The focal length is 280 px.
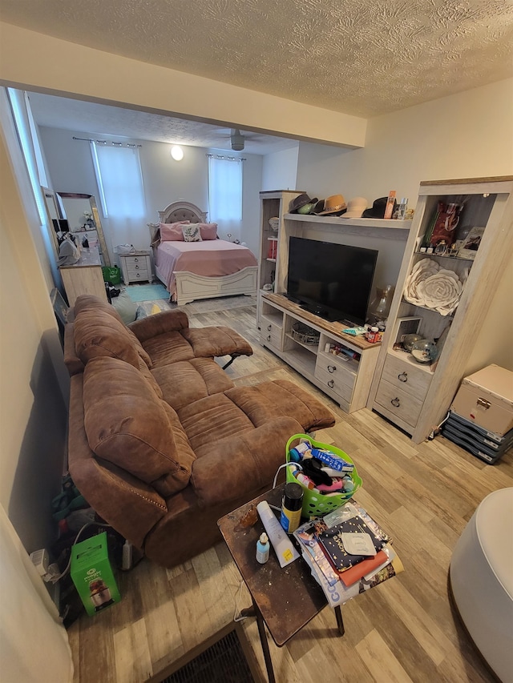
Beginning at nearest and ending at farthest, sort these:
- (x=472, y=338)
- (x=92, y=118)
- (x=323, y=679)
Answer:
(x=323, y=679) < (x=472, y=338) < (x=92, y=118)

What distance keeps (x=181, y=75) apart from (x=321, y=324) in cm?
187

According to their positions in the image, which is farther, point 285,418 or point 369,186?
point 369,186

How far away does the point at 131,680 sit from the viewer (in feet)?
3.29

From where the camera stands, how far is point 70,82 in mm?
1416

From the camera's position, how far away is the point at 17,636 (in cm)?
71

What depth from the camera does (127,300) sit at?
3.09 metres

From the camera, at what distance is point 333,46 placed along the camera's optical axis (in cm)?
133

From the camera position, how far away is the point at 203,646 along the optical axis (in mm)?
1091

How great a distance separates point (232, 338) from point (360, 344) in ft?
3.57

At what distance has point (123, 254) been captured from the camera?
527 centimetres

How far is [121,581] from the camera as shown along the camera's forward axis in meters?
1.26

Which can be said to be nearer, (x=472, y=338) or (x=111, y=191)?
(x=472, y=338)

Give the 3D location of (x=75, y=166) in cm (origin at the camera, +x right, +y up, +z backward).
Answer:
(-314, 304, -495)

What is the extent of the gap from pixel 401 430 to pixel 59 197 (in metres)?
5.72

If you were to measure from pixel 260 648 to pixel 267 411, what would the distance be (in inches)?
37.6

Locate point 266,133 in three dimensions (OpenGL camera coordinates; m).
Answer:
(0.07, 1.52, -2.07)

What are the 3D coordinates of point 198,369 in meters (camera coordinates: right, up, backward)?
(-0.44, -0.21, -2.14)

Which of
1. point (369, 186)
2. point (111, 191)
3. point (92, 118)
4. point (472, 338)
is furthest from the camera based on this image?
point (111, 191)

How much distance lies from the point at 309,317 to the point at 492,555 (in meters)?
1.85

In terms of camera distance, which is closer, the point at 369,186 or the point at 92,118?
the point at 369,186

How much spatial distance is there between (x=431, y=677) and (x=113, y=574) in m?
1.26

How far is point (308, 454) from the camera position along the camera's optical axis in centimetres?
104
